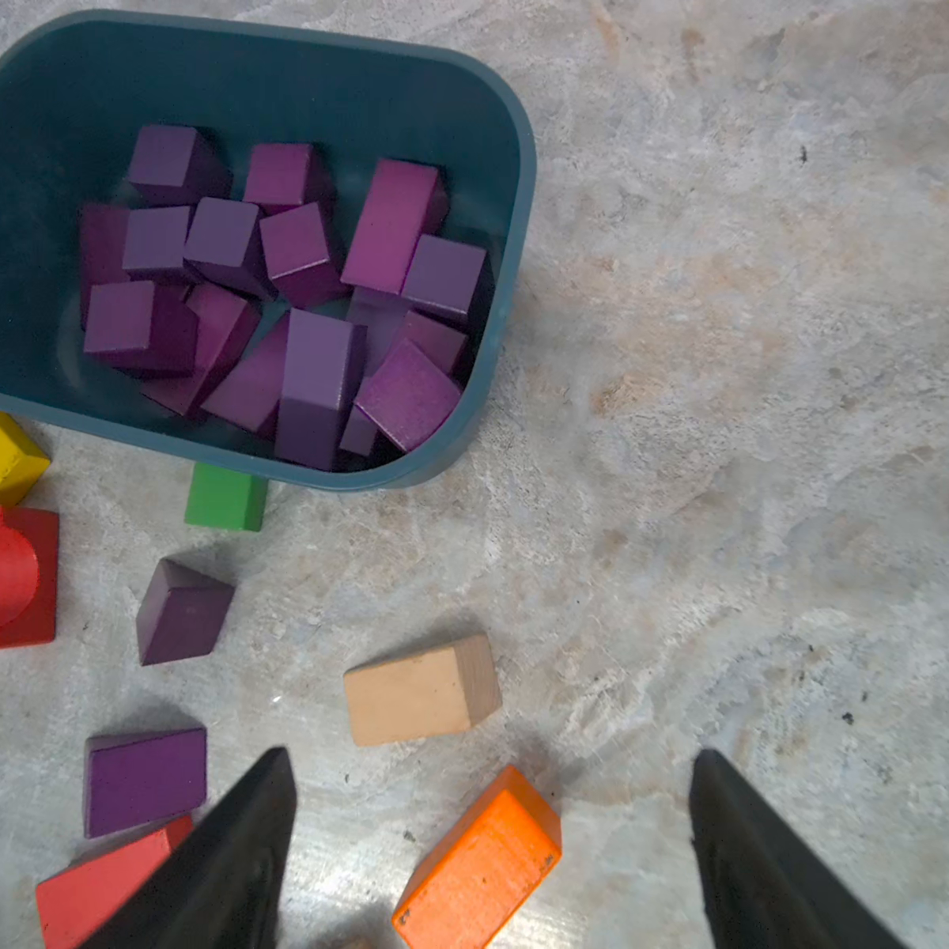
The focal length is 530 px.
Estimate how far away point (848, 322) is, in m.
0.24
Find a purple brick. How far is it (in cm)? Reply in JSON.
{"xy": [145, 773], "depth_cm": 22.4}
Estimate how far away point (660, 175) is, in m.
0.26
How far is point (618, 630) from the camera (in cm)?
22.5
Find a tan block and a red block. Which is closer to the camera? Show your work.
Tan block: at (429, 693), depth: about 21.1 cm
Red block: at (8, 535), depth: about 24.1 cm
Depths: 21.1 < 24.1
Answer: tan block
